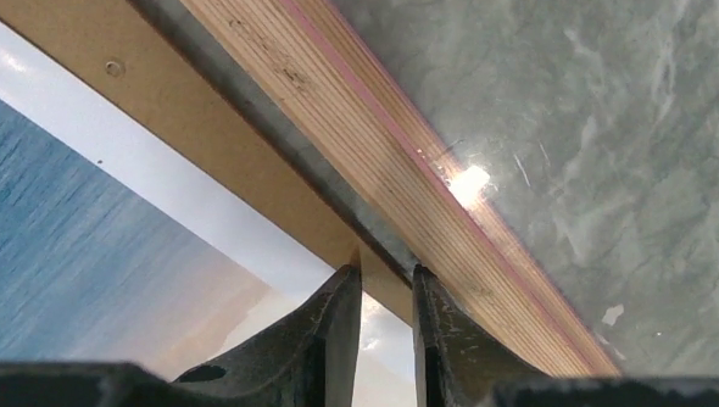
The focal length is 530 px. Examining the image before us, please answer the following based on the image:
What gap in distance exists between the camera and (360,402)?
179 mm

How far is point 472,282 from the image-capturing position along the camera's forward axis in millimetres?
156

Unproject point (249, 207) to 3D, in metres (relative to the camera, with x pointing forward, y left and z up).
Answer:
(0.144, 0.029, -0.001)

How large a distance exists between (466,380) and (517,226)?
8.7 cm

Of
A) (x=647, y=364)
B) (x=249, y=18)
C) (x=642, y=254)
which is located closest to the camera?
(x=249, y=18)

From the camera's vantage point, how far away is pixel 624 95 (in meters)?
0.13

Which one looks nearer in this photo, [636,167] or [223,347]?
[636,167]

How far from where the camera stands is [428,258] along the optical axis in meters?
0.15

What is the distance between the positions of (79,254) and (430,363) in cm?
11.2

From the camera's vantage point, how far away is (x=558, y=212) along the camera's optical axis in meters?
0.15

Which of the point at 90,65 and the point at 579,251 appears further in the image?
the point at 579,251

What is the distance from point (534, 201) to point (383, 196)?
4.3cm

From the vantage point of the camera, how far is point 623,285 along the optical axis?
0.16 meters

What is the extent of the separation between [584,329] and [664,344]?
0.100 ft

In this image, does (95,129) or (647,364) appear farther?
(647,364)

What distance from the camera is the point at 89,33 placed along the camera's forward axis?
0.406 feet

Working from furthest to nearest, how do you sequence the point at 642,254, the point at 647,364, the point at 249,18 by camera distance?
the point at 647,364 → the point at 642,254 → the point at 249,18

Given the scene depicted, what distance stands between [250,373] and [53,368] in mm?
41

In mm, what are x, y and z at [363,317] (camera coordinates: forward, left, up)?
(160, -2, -35)

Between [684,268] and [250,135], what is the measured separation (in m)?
0.14

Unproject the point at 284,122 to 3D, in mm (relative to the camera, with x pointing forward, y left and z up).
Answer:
(136, 19, 21)

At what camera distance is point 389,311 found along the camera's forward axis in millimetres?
160

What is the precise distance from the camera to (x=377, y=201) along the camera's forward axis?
0.15 meters
